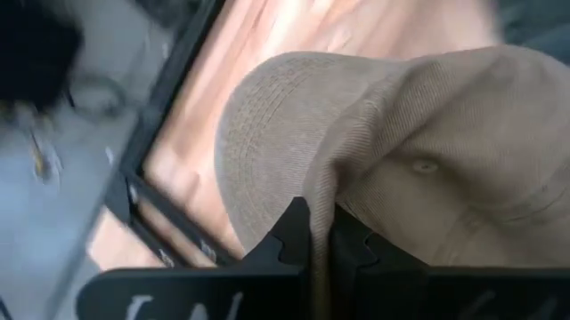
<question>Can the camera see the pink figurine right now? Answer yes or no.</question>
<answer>no</answer>
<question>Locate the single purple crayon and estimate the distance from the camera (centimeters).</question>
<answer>I can't tell, because I don't see any single purple crayon.</answer>
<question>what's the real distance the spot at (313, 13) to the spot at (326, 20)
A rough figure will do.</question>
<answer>Around 2 cm.</answer>
